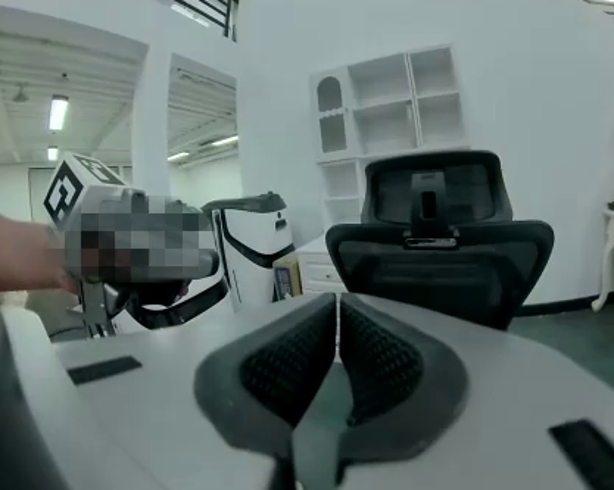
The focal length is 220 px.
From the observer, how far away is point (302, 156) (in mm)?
1690

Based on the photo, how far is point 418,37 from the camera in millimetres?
915

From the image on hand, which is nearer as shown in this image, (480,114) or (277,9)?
(480,114)

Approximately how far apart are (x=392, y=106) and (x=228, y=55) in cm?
193.3

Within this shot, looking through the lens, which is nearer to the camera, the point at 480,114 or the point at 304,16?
the point at 480,114

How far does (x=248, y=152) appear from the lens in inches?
81.18

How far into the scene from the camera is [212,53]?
1.640 metres

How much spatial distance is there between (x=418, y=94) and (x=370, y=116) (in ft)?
1.193

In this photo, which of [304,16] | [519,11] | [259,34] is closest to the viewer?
[519,11]

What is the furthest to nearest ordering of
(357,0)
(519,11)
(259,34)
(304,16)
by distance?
(259,34) → (304,16) → (357,0) → (519,11)

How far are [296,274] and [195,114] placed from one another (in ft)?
12.040

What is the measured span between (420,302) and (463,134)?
3.753 ft

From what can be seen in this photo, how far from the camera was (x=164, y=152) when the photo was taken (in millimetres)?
1530

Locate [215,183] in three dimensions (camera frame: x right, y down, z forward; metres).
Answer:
(-2.348, -1.471, 5.384)

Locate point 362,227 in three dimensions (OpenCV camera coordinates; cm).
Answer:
(12.4, -3.7, 48.8)

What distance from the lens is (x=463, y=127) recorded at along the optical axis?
0.992 metres

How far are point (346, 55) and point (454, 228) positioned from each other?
1615 millimetres

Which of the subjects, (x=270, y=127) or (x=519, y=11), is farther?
(x=270, y=127)

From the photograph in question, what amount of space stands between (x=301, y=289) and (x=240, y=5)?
10.337 ft

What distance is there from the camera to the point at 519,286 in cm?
37.5

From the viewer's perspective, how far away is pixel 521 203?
0.975 m

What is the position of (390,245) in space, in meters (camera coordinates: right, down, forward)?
(0.177, 0.005, 0.457)

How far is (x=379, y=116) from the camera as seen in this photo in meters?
1.255
